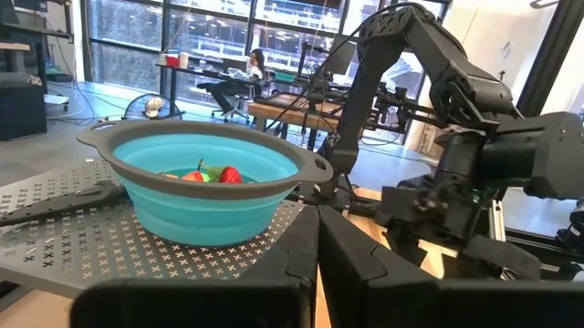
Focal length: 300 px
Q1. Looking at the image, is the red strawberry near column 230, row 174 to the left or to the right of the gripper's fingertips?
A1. left

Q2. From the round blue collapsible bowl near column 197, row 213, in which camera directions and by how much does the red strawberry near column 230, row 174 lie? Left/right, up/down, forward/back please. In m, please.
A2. right 0.008 m / up 0.029 m / forward 0.083 m

